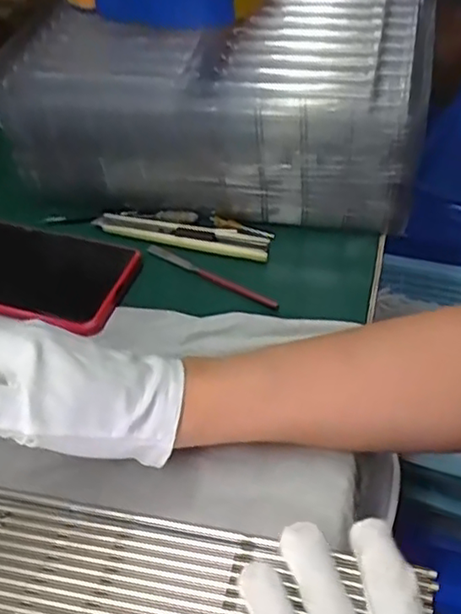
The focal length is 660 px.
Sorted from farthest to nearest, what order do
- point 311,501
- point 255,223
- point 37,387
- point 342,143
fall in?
point 255,223 > point 342,143 > point 311,501 > point 37,387

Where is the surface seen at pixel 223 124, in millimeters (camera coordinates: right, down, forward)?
(-4, -111, 426)

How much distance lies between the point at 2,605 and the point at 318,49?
1.261 feet

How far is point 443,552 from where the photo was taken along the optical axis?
73.0 cm

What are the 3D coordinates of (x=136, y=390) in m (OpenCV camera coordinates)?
(-0.043, 0.039, 0.303)

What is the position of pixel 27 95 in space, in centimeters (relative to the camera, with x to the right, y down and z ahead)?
(-12.7, -13.0, 43.9)

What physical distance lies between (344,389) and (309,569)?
3.62 inches

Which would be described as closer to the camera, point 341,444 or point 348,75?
point 341,444

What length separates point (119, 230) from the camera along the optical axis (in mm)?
482

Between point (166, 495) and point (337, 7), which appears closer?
point (166, 495)

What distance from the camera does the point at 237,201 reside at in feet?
1.553

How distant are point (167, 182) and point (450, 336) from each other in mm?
228

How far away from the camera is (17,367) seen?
285 mm

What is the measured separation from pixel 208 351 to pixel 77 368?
0.379 feet

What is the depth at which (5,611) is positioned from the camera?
29.3 centimetres

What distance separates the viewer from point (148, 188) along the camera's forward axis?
1.550 ft

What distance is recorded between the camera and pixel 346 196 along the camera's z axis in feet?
1.469

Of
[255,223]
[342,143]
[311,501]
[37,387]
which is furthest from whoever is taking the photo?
[255,223]

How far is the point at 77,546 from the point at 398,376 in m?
0.180

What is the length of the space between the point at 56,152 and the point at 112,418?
0.236 meters

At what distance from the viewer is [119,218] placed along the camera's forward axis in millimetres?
485

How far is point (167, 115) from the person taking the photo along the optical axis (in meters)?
0.431

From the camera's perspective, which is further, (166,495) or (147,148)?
(147,148)
